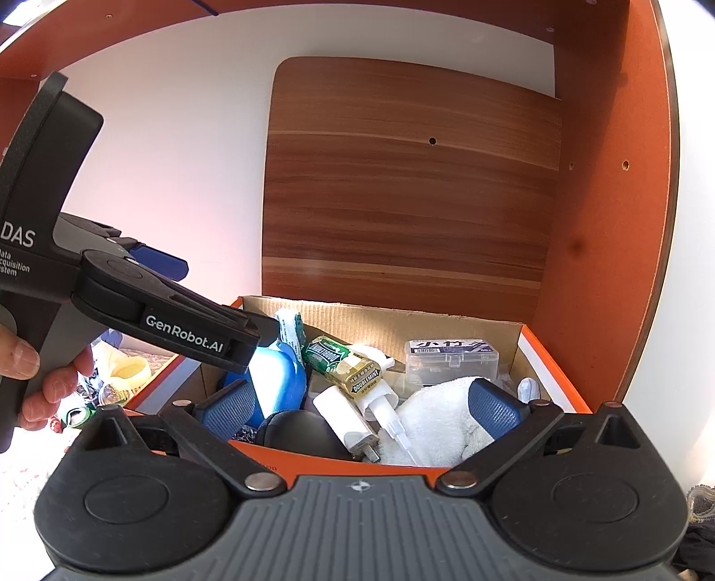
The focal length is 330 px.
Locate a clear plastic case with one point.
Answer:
(452, 360)

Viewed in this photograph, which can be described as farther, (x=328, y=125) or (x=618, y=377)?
(x=328, y=125)

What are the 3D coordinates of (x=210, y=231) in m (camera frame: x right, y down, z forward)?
(-0.172, -0.084, 0.344)

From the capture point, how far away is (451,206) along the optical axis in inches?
12.59

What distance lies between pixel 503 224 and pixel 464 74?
16.7 cm

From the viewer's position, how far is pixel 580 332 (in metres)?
0.26

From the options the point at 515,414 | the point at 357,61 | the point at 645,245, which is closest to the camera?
the point at 515,414

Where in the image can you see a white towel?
(440, 416)

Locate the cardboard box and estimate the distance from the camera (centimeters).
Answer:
(447, 320), 30.0 centimeters

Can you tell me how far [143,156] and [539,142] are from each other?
0.46 m

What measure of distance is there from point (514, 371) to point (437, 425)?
13.3cm

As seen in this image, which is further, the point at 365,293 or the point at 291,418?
the point at 365,293

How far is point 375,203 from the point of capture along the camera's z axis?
1.053 feet

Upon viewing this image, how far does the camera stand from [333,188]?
0.32m

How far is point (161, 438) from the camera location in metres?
0.07

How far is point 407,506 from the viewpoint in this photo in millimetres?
50

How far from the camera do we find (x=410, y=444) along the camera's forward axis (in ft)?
0.67

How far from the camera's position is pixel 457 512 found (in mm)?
48

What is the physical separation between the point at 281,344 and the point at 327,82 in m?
0.26

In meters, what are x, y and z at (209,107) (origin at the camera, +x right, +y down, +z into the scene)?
(-0.173, -0.224, 0.300)
